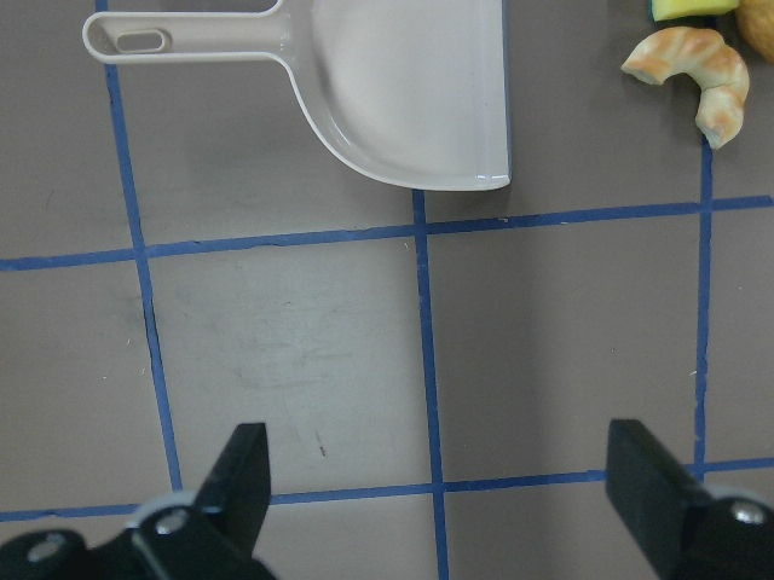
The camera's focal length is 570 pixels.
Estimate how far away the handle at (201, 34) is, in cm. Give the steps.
Physical span ~ 13.0 cm
Opposite edges: (84, 42), (289, 29)
Span in the image = sqrt((289 - 84)**2 + (42 - 29)**2) = 205 px
Depth = focal length * physical span / span in the image = 570 * 13.0 / 205 = 36.1 cm
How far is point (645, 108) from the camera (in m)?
0.457
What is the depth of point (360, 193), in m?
0.469
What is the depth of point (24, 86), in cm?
45.3
